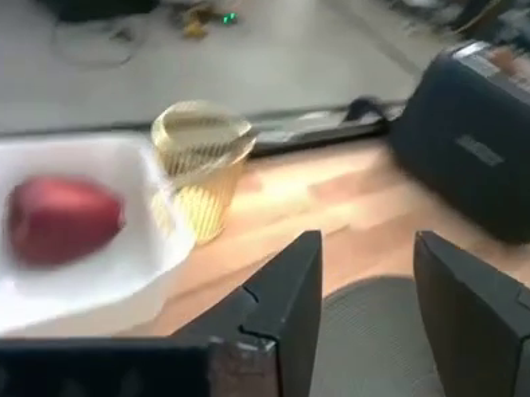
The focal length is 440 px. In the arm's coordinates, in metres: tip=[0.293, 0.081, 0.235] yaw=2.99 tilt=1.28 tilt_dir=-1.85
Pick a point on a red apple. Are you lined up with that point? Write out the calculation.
Red apple: at (65, 211)
Spot straight below the gripper: below the image
Gap right in the image ≈ -0.134 m
Gap up in the image ≈ 0.148 m
Image right, in the arm's axes = (cos(yaw), sin(yaw)) = (cos(2.99), sin(2.99)) = (-0.989, 0.151)
Image up, in the arm's axes = (-sin(yaw), cos(yaw)) = (-0.151, -0.989)
Move = gap right × image right + gap up × image up = -0.134 × (-0.989, 0.151) + 0.148 × (-0.151, -0.989) = (0.110, -0.167) m
Goal = tip + move = (0.293, 0.081) + (0.110, -0.167) = (0.403, -0.086) m
Distance to move = √(0.110² + (-0.167)²) = 0.200 m
Lined up (within 0.02 m)? 0.200 ≥ 0.02, so no
